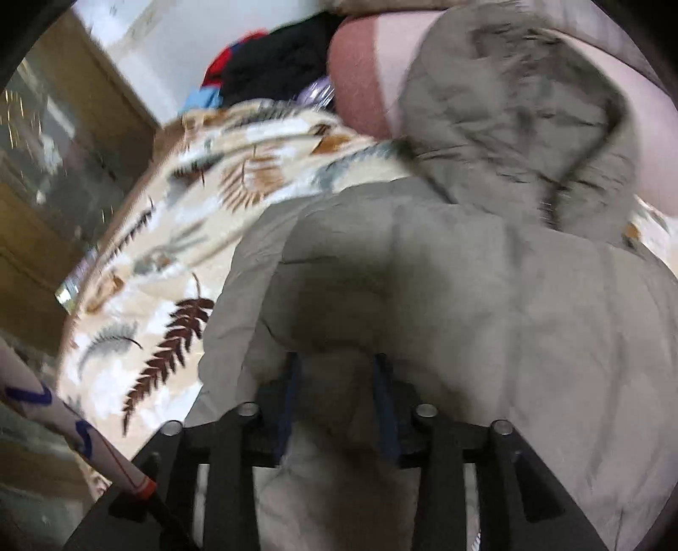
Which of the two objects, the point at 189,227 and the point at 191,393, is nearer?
the point at 191,393

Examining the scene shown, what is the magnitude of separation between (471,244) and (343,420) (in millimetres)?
120

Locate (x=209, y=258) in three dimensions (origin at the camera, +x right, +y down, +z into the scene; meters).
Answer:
(-0.148, -0.040, 0.282)

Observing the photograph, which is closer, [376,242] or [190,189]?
[376,242]

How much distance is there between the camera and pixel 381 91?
28.0 cm

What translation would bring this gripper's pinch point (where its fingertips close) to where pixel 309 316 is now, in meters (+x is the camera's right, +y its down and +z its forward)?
(-0.014, -0.024, 0.008)

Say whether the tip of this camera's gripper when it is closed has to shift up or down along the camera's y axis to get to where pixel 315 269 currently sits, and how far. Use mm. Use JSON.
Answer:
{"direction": "up", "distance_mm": 49}

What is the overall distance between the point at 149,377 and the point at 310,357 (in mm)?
241

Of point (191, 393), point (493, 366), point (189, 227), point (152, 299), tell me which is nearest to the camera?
point (493, 366)

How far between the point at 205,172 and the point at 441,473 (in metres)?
0.491

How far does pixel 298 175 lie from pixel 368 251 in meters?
0.215

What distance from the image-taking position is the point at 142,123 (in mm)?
647

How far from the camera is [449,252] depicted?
0.136 m

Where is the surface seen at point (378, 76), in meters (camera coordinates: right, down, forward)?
(0.061, -0.299, 0.266)

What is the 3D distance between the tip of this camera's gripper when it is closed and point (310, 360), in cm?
1.4

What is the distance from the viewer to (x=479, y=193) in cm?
17.8

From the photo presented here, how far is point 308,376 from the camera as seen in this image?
0.124 m

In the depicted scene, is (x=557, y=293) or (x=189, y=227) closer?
(x=557, y=293)

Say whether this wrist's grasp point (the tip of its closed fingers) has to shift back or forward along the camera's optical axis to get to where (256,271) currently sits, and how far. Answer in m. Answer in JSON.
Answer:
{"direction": "forward", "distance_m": 0.047}

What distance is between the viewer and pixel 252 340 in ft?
0.482

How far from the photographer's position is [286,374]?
10.0 centimetres

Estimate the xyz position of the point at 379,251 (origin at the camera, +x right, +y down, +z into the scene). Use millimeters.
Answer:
(25, -23, 144)

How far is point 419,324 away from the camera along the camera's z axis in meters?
0.123

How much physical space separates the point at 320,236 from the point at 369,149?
19.1 centimetres

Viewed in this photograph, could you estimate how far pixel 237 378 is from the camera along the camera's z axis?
14.7 centimetres

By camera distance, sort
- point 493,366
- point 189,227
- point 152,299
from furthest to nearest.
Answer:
point 189,227
point 152,299
point 493,366

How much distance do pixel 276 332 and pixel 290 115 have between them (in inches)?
15.36
